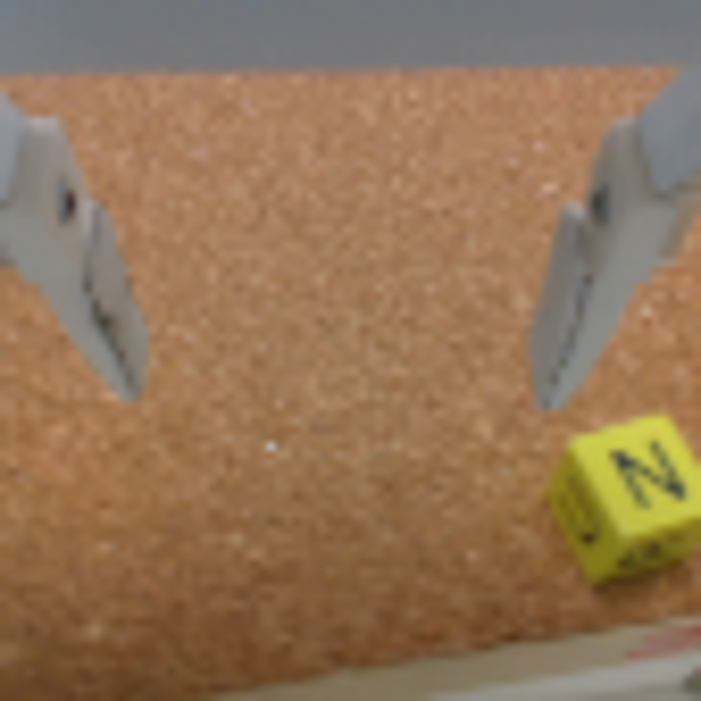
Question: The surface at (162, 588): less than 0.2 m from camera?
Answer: no

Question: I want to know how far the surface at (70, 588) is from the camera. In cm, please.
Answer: 26.8 cm

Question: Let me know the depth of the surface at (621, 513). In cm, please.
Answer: 25.6 cm

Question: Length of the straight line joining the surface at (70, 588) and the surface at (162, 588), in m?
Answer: 0.027 m

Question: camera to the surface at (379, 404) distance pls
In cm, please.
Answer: 31.1 cm

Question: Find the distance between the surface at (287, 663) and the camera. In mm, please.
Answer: 258 mm

